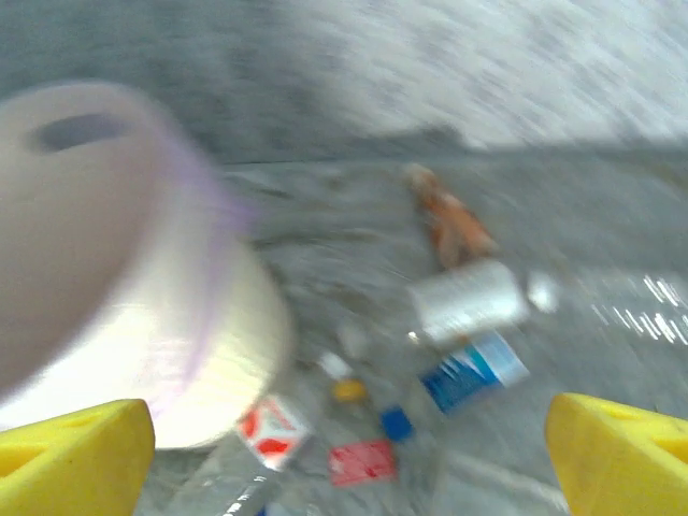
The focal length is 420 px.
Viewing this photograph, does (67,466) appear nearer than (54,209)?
Yes

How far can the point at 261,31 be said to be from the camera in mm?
471

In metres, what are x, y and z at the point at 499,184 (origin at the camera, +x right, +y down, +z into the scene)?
(0.202, -0.097, 0.550)

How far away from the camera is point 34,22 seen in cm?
49.9

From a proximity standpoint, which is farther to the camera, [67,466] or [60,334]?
[60,334]

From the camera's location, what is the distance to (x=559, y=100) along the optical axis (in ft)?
1.64

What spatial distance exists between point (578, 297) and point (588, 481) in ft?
1.43

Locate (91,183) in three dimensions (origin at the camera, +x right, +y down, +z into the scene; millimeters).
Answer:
(-241, -72, 396)

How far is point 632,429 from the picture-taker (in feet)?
0.24

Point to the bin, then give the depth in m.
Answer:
[98, 270], 0.422 m

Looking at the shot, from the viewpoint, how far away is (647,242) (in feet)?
1.55

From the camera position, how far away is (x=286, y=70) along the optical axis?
514mm

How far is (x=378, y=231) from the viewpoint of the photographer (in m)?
0.55

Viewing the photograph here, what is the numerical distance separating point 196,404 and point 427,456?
236 millimetres

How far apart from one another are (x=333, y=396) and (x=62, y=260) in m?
0.29

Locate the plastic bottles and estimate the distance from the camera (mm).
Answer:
(468, 302), 418 mm

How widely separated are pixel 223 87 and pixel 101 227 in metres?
0.25

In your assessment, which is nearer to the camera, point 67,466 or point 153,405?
point 67,466

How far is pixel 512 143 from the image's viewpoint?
571 millimetres
